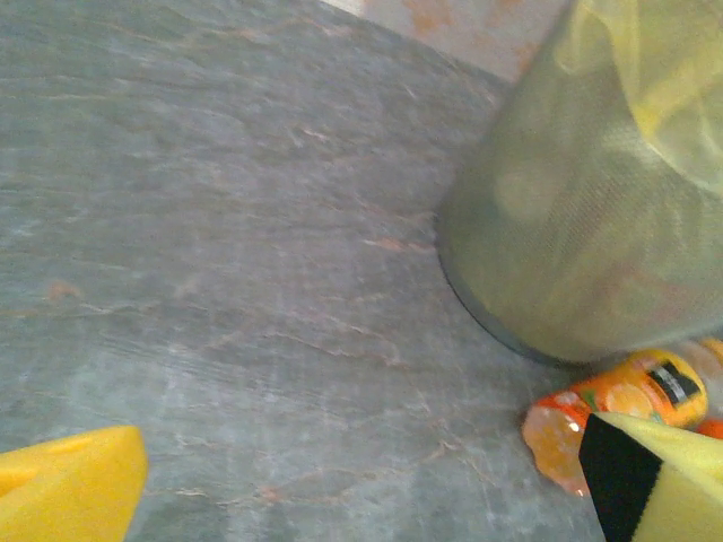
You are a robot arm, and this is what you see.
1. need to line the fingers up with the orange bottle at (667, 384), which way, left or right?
Right, that's it.
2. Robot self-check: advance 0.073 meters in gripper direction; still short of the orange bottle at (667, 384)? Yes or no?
yes
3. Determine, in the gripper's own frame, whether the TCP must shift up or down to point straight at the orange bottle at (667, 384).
It's down in the gripper's frame.
